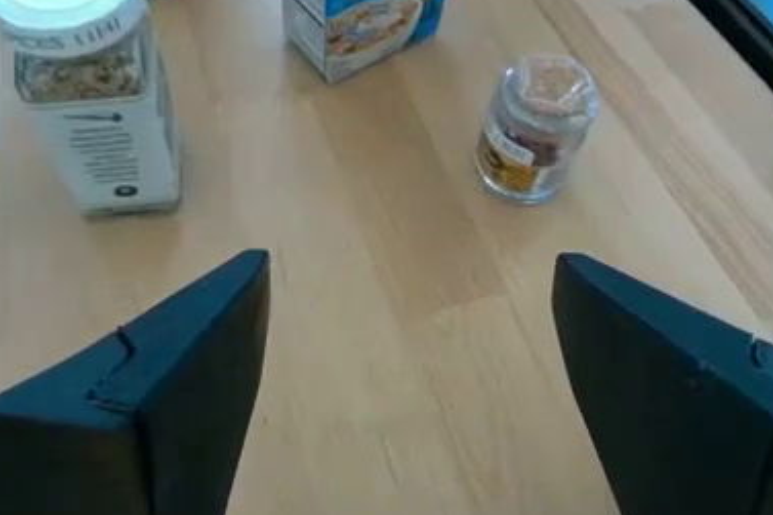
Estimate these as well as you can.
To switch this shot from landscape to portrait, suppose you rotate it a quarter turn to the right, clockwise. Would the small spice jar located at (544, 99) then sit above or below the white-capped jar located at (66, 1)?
Below.
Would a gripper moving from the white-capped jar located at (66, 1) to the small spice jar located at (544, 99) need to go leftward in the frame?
No.
